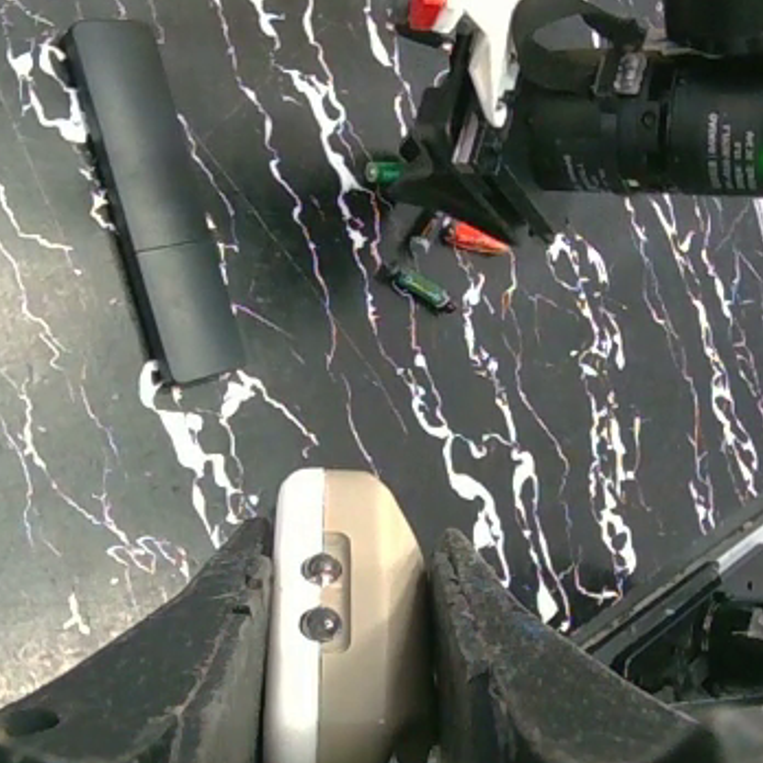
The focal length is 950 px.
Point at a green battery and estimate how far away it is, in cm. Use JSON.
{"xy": [408, 281], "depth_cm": 48.1}
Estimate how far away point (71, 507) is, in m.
0.362
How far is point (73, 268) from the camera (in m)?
0.374
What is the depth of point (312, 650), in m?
0.115
